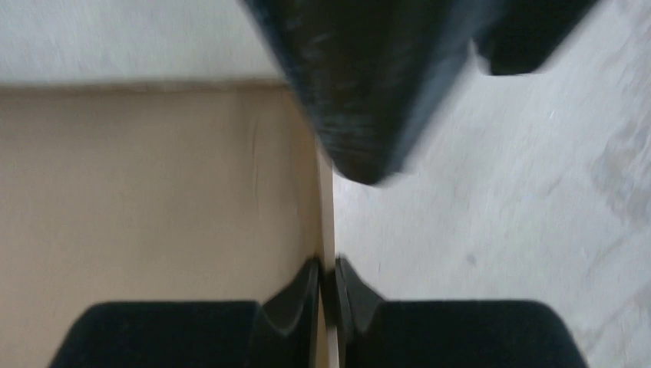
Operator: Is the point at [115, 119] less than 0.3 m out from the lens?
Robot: Yes.
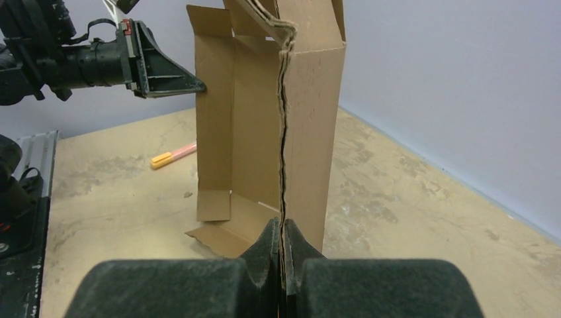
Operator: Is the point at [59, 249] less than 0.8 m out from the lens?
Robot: Yes.
